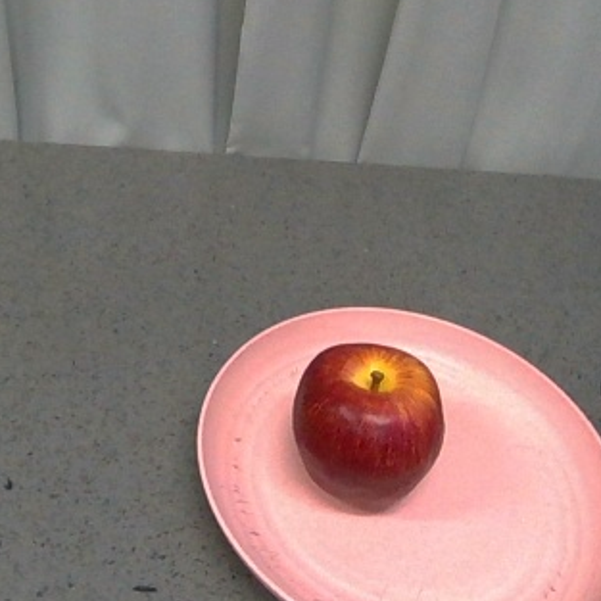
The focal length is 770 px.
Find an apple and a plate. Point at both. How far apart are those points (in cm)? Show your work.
Apple: pixel (367, 421), depth: about 37.2 cm
Plate: pixel (519, 532), depth: about 39.7 cm
Difference across the image: about 10.7 cm
Depth difference = 39.7 - 37.2 = 2.5 cm
Distance = sqrt(difference across the image^2 + depth difference^2) = sqrt(10.7^2 + 2.5^2) = 11.0 cm
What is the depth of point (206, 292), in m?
0.558
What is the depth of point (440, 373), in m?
0.485
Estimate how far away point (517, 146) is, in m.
0.728
